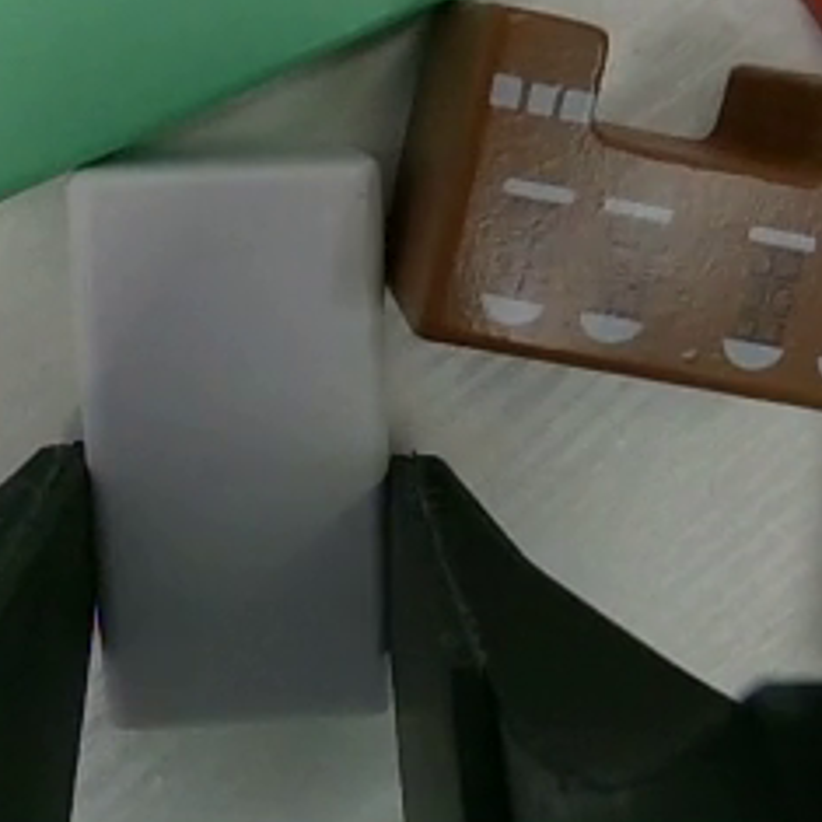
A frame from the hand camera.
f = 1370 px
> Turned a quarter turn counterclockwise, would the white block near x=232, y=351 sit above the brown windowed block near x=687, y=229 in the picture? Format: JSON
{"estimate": "no"}
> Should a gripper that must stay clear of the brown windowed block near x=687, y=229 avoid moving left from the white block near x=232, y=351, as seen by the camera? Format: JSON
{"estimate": "no"}
